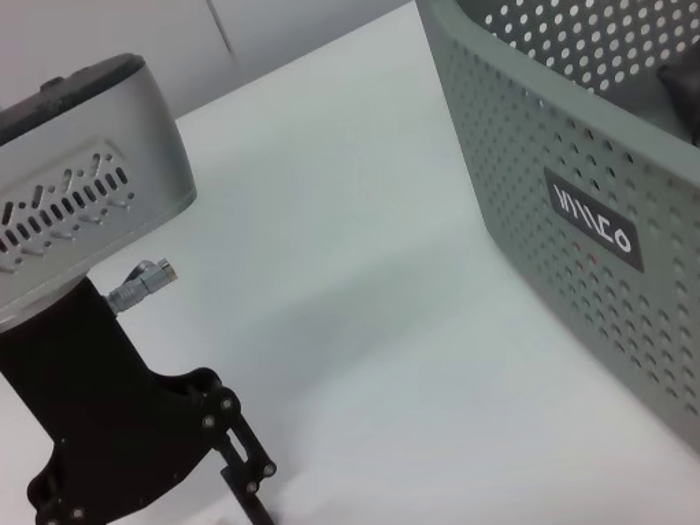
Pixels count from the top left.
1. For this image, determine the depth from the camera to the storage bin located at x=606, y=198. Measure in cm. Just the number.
28.4
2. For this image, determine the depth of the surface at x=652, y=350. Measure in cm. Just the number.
31.1
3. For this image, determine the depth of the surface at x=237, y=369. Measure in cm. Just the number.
46.1
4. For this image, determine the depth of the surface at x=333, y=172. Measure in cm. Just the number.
58.0
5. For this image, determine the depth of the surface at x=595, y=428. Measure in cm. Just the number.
35.7
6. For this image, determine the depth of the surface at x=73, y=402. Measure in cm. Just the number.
28.8
